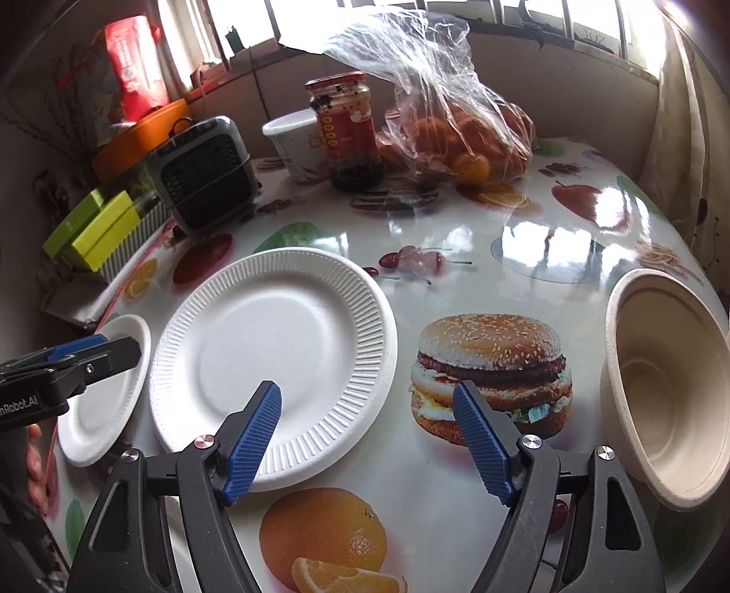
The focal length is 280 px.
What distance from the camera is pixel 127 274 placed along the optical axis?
36.3cm

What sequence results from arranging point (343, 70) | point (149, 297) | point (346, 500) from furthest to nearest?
point (343, 70)
point (149, 297)
point (346, 500)

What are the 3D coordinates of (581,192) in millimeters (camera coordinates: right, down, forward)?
(253, -138, 233)

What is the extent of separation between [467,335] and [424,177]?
0.200 m

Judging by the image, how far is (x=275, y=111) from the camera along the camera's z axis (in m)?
0.461

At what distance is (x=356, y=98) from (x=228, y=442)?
292 millimetres

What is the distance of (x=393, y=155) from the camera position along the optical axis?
29.2 cm

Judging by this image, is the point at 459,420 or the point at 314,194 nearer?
the point at 459,420

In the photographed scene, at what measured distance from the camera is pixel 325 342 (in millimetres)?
175

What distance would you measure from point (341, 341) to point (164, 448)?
5.26 inches

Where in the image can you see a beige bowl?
(670,388)

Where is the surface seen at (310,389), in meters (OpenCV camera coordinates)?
(-0.031, 0.045, 0.156)

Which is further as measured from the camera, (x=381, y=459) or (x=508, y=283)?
(x=508, y=283)

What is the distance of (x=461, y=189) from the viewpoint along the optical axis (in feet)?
0.865

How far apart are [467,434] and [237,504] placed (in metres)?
0.126

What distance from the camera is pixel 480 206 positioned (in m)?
0.240

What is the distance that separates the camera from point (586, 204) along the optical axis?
8.61 inches

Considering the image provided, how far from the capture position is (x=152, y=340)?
0.696 feet
